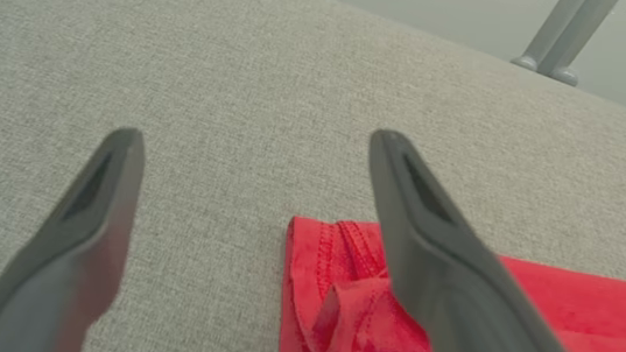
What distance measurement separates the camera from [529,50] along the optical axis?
0.792m

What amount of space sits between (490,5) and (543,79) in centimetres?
32.0

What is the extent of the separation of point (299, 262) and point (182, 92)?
11.7 cm

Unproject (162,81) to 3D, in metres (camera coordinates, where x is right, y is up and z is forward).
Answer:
(-0.079, 0.051, 0.294)

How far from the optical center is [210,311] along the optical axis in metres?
0.216

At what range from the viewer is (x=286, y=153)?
28.6 cm

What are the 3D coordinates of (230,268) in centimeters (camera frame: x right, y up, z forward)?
(-3.3, -3.7, 23.1)

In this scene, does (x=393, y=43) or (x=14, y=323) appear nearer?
(x=14, y=323)

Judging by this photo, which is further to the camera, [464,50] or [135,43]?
[464,50]

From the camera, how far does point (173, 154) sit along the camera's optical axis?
0.856ft

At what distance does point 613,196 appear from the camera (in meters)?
0.357

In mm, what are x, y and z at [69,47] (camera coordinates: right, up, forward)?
(-130, 69, 288)

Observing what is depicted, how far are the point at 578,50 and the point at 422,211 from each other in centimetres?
78.2

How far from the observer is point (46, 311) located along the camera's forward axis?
2.78 inches

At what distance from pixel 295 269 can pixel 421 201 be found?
139mm

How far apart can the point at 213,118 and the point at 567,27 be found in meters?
0.627

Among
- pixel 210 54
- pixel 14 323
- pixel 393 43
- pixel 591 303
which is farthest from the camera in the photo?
pixel 393 43

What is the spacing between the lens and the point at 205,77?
30.9 cm

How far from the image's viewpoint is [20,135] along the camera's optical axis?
23.8 centimetres

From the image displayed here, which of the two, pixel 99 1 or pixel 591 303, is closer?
pixel 591 303

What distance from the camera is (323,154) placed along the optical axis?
295 mm

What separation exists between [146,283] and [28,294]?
14.7 centimetres

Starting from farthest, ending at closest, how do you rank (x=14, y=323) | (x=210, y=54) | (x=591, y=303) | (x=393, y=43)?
1. (x=393, y=43)
2. (x=210, y=54)
3. (x=591, y=303)
4. (x=14, y=323)
